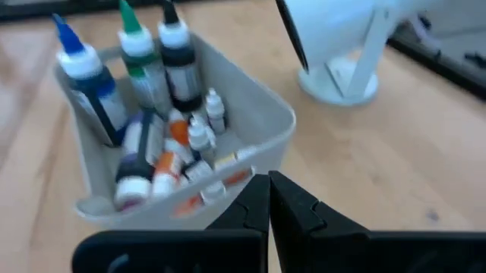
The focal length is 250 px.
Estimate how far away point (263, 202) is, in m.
0.07
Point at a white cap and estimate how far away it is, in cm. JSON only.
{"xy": [81, 64], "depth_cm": 19.7}
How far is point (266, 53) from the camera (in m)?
0.41
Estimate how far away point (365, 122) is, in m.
0.29
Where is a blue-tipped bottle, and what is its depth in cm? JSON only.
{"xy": [92, 80], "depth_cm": 20.6}
